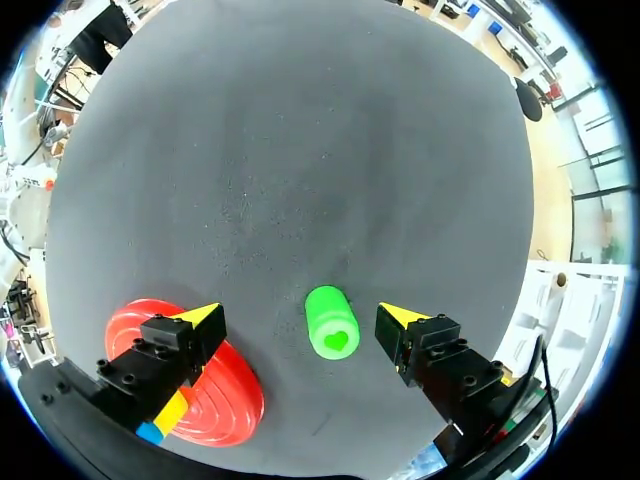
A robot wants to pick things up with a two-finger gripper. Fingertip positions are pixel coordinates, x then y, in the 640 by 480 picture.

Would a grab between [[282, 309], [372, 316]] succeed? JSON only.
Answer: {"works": true}

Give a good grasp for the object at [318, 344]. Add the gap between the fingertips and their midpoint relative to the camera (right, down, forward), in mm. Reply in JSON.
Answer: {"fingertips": [[291, 322], [367, 304]], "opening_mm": 46, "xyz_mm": [12, 47, 116]}

